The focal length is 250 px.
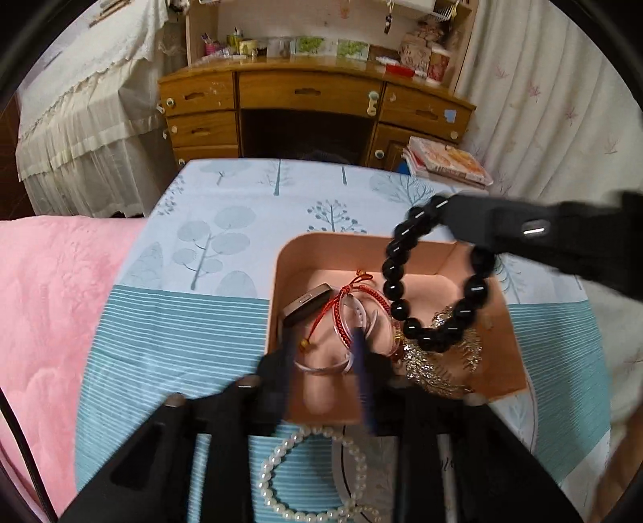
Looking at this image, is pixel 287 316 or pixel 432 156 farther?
pixel 432 156

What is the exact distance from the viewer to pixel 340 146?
3.517 feet

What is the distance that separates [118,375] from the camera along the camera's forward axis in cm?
13.9

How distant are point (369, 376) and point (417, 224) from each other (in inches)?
2.60

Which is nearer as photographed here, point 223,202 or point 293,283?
point 293,283

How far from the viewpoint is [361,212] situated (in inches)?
10.29

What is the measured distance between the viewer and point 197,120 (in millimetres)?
736

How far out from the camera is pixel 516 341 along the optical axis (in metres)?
0.133

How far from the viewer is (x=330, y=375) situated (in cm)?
16.1

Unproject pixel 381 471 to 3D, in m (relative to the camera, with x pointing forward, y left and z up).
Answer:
(0.124, -0.042, -0.135)

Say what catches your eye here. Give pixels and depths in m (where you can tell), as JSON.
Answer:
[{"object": "pearl bracelet", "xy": [273, 463]}, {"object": "pink blanket", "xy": [52, 290]}, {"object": "pink tray", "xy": [362, 246], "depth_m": 0.187}, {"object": "black bead bracelet", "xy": [392, 274]}, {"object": "white pen-like stick", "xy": [448, 475]}, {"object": "gold ornament", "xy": [434, 370], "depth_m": 0.154}]

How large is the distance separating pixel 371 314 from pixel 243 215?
0.162m

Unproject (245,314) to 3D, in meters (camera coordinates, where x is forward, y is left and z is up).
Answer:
(0.184, 0.058, -0.033)

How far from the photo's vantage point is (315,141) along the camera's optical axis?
1064mm

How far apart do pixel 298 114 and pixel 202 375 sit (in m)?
1.020

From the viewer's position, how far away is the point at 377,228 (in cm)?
25.0

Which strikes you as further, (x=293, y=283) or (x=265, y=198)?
(x=265, y=198)

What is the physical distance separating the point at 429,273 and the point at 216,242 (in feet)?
0.671
